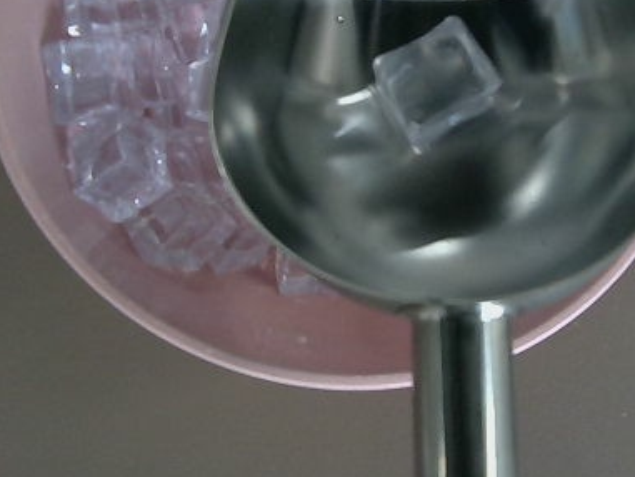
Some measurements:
Prompt: Give the pixel coordinates of the scoop. Answer "skip" if you can't see it.
Response: (447, 122)

Prompt: Which one is closer up, the point at (564, 115) or the point at (72, 165)?
Response: the point at (564, 115)

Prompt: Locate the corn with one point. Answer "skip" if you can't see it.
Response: skip

